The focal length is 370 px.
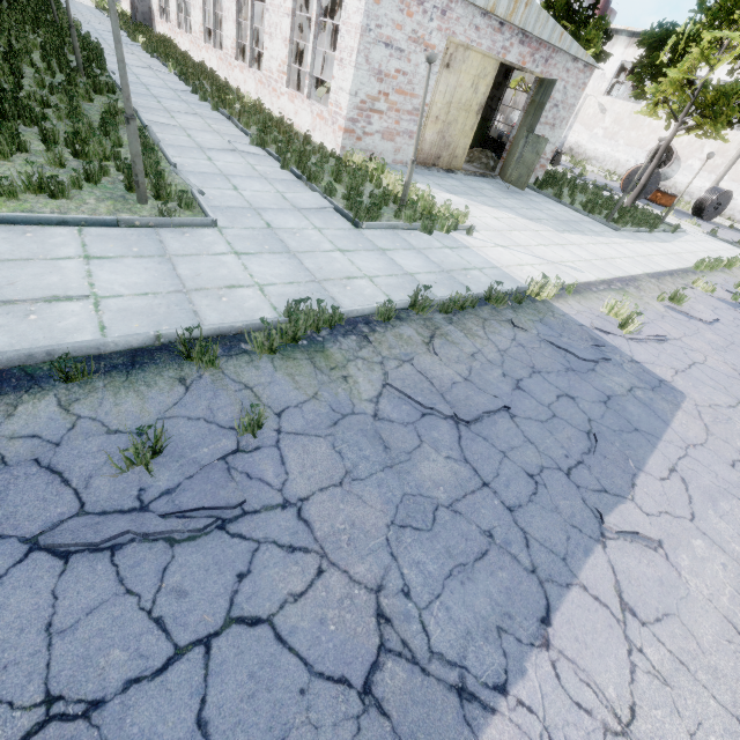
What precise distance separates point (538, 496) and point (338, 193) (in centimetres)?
895

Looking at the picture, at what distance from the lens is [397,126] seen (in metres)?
13.6

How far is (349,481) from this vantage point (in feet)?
11.2

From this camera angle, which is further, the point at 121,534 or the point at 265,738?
the point at 121,534

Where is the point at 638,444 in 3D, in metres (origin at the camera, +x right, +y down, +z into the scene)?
(3.55, 0.99, 4.89)

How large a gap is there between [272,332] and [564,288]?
725 cm

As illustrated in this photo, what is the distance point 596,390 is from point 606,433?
960 millimetres

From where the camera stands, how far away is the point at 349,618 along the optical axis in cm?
259

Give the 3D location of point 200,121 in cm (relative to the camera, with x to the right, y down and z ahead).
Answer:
(-553, -810, 1208)

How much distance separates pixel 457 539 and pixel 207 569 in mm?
2011

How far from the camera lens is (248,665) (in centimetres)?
227

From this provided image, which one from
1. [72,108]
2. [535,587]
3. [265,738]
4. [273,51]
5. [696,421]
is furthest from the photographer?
[273,51]

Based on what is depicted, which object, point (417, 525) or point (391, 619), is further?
point (417, 525)

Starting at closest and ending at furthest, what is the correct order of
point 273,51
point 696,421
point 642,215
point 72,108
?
point 696,421 → point 72,108 → point 273,51 → point 642,215

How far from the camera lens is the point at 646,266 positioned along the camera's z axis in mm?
12172

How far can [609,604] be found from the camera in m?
3.13

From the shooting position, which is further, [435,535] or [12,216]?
[12,216]

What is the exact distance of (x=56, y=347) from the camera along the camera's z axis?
3559 mm

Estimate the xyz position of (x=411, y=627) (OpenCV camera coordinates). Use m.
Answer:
(0.29, 1.84, 2.64)

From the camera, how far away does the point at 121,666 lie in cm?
213

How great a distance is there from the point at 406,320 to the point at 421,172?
11.3 metres

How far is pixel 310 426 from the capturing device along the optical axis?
149 inches

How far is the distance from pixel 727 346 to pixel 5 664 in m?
12.2
